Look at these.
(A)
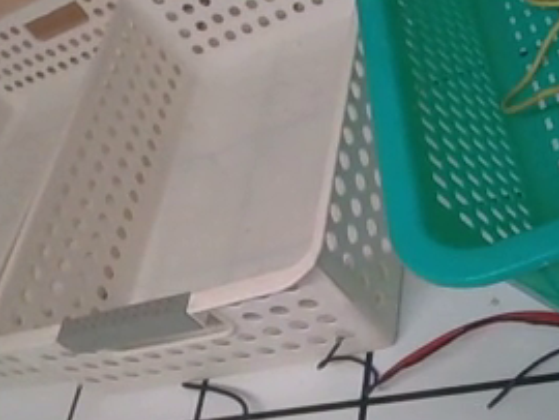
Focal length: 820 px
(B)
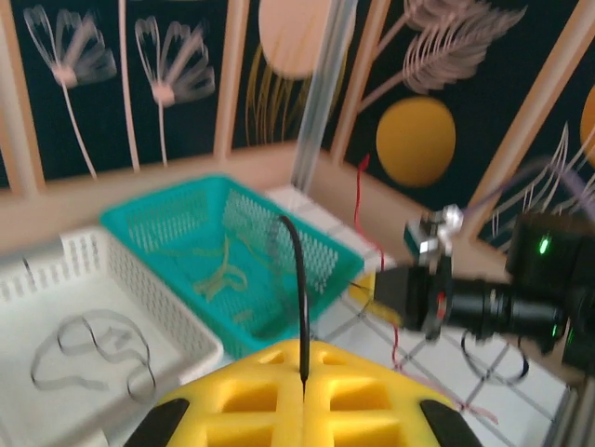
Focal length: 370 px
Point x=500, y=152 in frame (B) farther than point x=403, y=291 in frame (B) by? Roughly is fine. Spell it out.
twenty-eight centimetres
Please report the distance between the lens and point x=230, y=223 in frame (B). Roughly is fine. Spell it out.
seventy-three centimetres
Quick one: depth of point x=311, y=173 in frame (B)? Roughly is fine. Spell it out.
ninety-eight centimetres
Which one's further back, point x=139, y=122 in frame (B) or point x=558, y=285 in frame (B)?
point x=139, y=122 in frame (B)
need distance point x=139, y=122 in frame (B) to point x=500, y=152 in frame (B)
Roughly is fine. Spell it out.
sixty-three centimetres
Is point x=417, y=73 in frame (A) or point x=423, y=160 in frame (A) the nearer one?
point x=423, y=160 in frame (A)
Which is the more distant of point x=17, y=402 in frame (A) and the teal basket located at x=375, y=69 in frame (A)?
point x=17, y=402 in frame (A)
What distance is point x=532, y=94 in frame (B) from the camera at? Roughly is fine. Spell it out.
sixty centimetres
